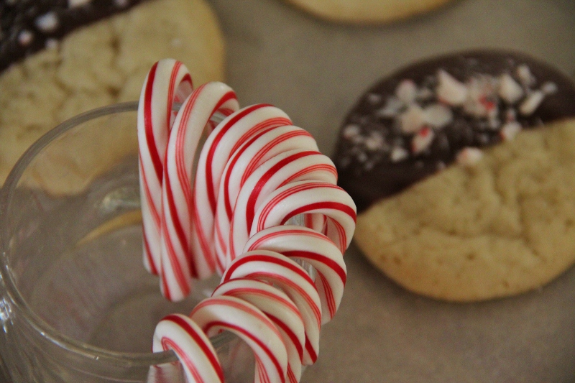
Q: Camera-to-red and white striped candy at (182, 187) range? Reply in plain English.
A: In camera coordinates, the red and white striped candy at (182, 187) has a depth of 19.9 centimetres.
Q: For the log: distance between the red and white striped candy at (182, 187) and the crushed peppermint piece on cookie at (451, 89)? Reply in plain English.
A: Measured in 3D, the distance from the red and white striped candy at (182, 187) to the crushed peppermint piece on cookie at (451, 89) is 10.2 centimetres.
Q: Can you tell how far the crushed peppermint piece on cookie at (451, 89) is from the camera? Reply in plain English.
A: Looking through the camera, the crushed peppermint piece on cookie at (451, 89) is about 26.7 centimetres away.
